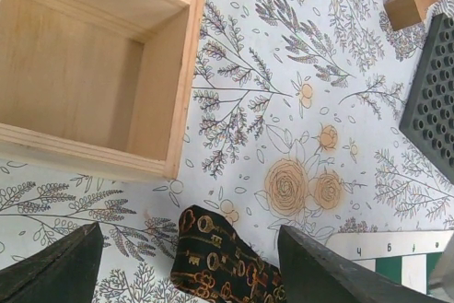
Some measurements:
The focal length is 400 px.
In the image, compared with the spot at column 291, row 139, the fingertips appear lower.
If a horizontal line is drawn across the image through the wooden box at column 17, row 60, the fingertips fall below it.
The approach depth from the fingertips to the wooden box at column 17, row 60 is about 8.1 cm.
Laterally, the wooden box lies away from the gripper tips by 8.0 cm left.
